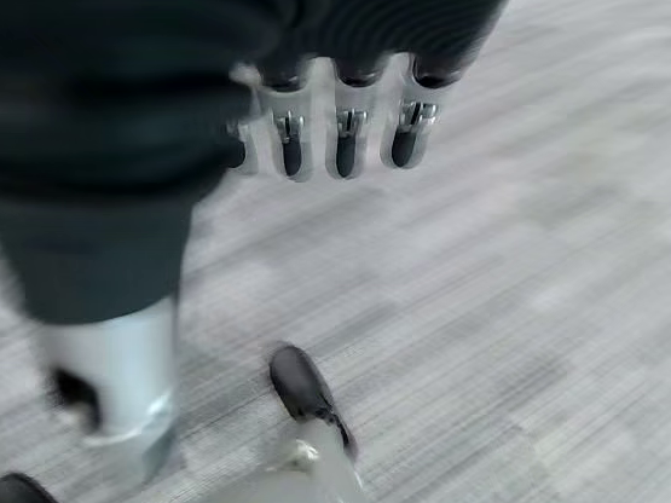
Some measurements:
camera depth of point (x=449, y=27) - 7cm
which nearer point (x=175, y=289) vs point (x=106, y=243) - Point (x=106, y=243)
shallower of point (x=75, y=353) and point (x=133, y=225) - Point (x=133, y=225)
depth at point (x=65, y=272) - 8cm
lens-to-point (x=53, y=203) distance - 6cm
